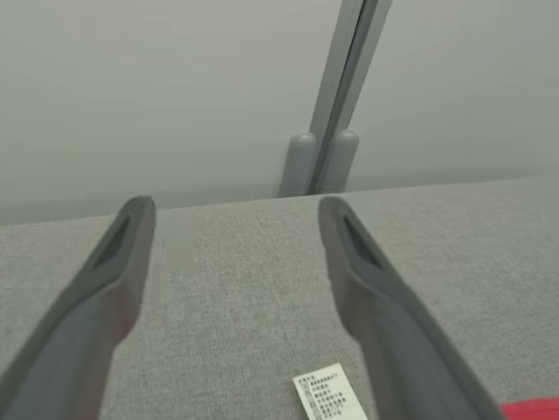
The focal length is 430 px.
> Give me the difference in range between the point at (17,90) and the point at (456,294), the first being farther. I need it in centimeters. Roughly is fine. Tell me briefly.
by 17 centimetres
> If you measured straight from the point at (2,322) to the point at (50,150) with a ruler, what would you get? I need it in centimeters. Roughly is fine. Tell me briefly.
Roughly 35 centimetres in a straight line.
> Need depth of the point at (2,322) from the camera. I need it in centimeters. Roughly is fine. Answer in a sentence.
It's about 22 centimetres away.
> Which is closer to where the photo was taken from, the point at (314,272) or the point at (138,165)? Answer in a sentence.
The point at (314,272) is closer.
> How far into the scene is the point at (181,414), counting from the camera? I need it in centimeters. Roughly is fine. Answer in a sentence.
Its depth is about 20 centimetres.
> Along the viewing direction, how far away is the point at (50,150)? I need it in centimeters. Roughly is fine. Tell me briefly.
51 centimetres or so.
